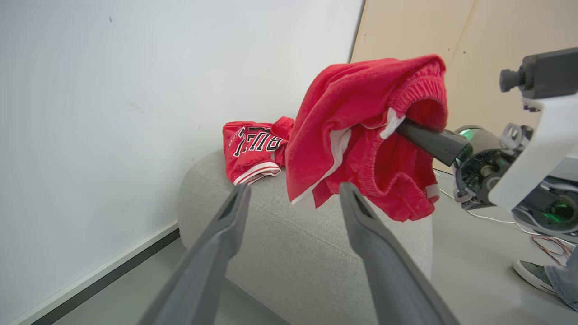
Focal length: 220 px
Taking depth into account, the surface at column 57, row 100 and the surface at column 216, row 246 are 0.482 m apart.
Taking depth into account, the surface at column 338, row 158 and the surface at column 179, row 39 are 0.503 m apart.
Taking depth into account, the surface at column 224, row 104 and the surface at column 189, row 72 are 0.153 m apart.
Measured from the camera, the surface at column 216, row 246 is 0.073 m away.
